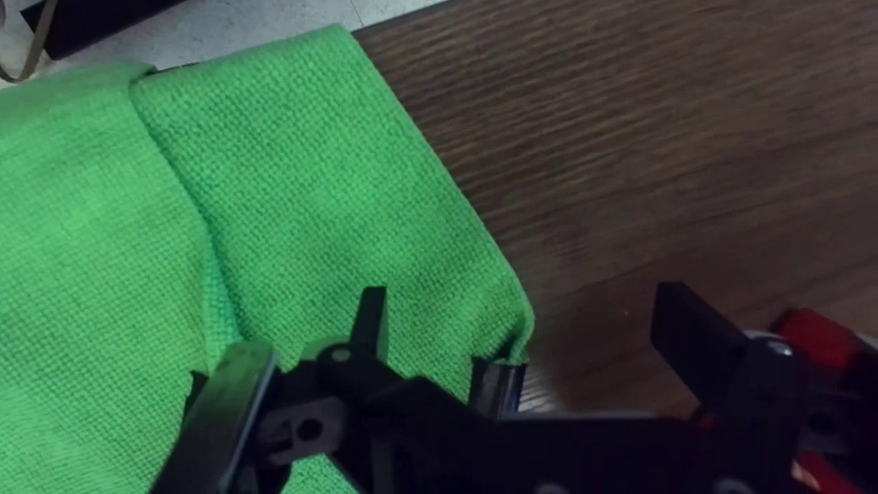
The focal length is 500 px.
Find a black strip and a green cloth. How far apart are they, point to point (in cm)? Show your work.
Black strip: at (497, 383), depth ≈ 18.4 cm
Green cloth: at (309, 171), depth ≈ 16.6 cm
Difference in the image plane ≈ 9.8 cm
Depth difference = 18.4 − 16.6 = 1.8 cm
Straight-line distance = √(difference in the image plane² + depth difference²) = √(9.8² + 1.8²) = 10.0 cm
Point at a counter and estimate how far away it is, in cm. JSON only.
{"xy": [617, 136], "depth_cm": 17.4}
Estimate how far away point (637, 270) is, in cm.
19.1
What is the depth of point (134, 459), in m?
0.184
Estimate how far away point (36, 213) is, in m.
0.158
